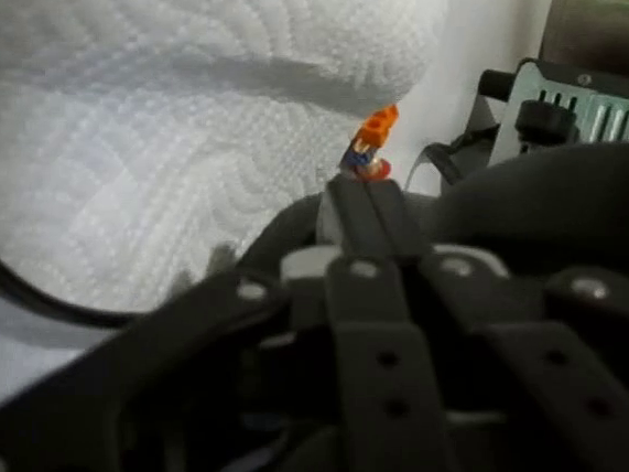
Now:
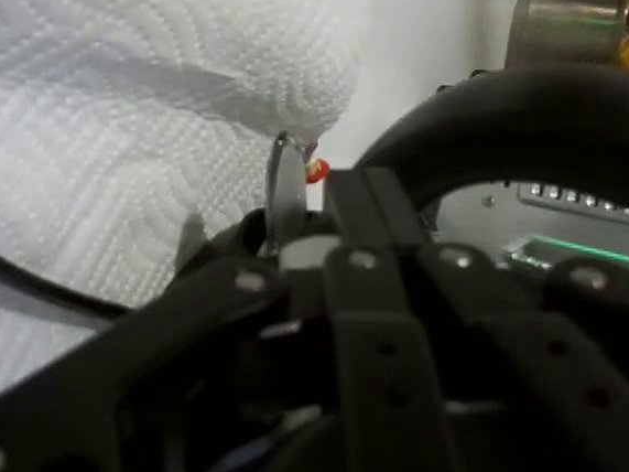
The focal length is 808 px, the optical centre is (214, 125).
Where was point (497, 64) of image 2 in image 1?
[534, 45]
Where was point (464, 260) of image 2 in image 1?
on the gripper
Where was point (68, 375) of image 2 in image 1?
on the gripper
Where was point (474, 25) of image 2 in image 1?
[520, 5]
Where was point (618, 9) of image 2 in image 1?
out of view
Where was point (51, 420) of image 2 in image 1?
on the gripper
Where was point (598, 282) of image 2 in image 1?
on the gripper
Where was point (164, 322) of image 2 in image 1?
on the gripper
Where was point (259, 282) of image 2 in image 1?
on the gripper
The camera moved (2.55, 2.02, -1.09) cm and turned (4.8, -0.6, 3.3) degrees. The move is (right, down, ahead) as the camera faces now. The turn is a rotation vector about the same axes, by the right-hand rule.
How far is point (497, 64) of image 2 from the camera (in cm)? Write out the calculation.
In image 1: (534, 45)
Lens distortion: small
Without the rotation = (534, 45) rotated by (-4.8, 0.6, -3.3) degrees = (539, 94)
Disparity in x = 539 - 497 = 42 px
Pixels from centre = 539 - 214 = 325 px
Depth = (focal length * move right - pixels from centre * move ahead) / disparity = (808 * 2.55 - 325 * (-1.09)) / 42 = (2060.4 - (-354.25)) / 42 = 2414.65 / 42 = 57.5 cm
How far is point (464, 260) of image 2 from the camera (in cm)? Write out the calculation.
In image 1: it moves with the camera, so can't triangulate
Depth ~ 12.5 cm
